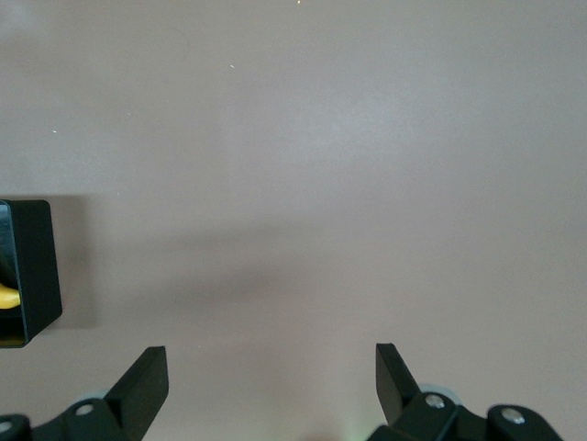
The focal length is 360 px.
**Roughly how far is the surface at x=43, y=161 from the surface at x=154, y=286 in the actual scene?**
296 millimetres

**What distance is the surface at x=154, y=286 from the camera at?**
658 millimetres

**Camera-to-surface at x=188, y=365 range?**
680 millimetres

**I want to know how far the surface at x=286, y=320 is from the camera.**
665 millimetres

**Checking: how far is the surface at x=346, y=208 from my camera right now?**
633 millimetres

